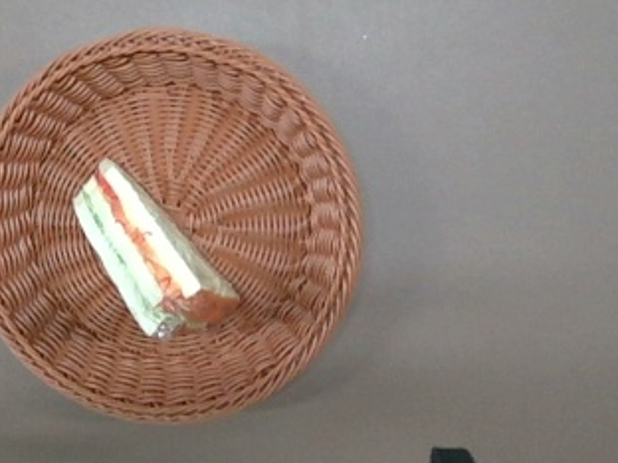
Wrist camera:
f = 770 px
comparing the reddish-brown wicker basket at 214,129 and the sandwich, the one that's actually smaller is the sandwich.
Seen from the camera, the offset of the sandwich at 171,291 from the reddish-brown wicker basket at 214,129 is 2.2 centimeters to the left, 11.8 centimeters down and 9.5 centimeters back.
